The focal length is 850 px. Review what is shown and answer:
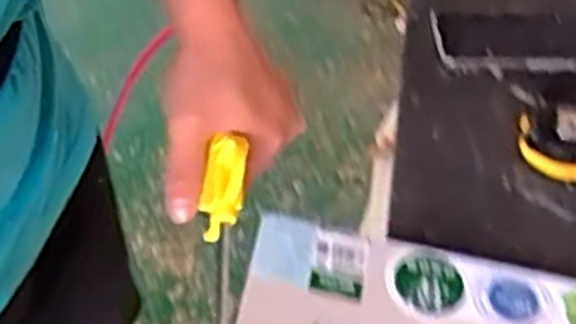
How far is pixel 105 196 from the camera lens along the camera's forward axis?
0.70m

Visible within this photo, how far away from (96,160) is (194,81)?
0.22 meters

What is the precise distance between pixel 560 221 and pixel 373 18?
49.97 inches

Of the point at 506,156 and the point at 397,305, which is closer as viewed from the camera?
the point at 397,305

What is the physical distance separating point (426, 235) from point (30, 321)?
12.51 inches

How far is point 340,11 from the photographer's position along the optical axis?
1939 millimetres

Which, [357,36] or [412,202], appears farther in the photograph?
[357,36]

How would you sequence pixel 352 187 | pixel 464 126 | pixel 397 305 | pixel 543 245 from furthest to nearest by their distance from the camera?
1. pixel 352 187
2. pixel 464 126
3. pixel 543 245
4. pixel 397 305

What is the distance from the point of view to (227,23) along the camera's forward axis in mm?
500

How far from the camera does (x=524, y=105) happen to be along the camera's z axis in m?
0.76

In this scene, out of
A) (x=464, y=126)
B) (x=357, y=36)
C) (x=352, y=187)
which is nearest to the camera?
(x=464, y=126)

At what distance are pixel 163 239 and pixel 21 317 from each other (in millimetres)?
908

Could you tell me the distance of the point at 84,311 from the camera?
2.373ft

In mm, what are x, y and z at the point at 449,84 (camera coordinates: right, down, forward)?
(146, -71, 793)

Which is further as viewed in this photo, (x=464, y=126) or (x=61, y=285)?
(x=464, y=126)

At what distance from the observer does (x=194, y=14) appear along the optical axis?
0.50 metres

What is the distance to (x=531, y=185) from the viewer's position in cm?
72.7

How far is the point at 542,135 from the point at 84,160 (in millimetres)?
376

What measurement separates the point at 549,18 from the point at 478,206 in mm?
235

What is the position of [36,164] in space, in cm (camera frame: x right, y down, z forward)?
(-17.5, 0.2, 57.7)

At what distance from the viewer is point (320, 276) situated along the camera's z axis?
0.63 metres

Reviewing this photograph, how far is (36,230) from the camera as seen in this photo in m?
0.61

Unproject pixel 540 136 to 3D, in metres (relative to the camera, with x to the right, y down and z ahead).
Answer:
(0.207, -0.022, 0.729)
